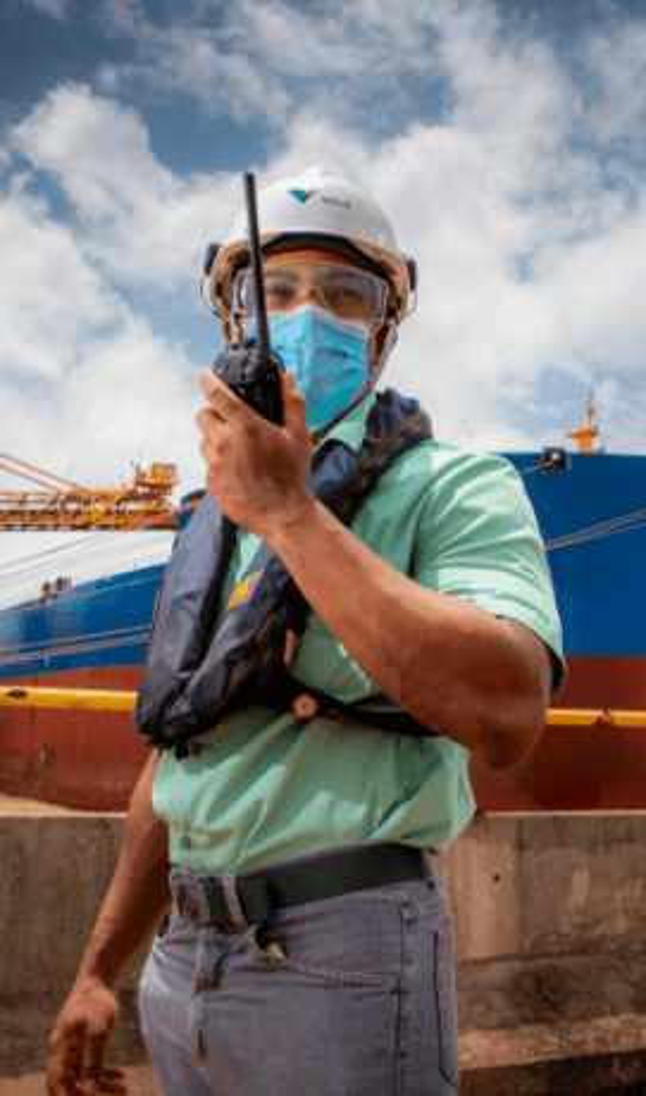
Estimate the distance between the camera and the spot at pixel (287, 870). About 39 inches
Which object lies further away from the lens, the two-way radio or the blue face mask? The blue face mask
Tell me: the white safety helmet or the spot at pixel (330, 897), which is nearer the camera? The spot at pixel (330, 897)
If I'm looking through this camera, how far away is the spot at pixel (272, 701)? About 41 inches
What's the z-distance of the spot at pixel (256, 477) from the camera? About 36 inches
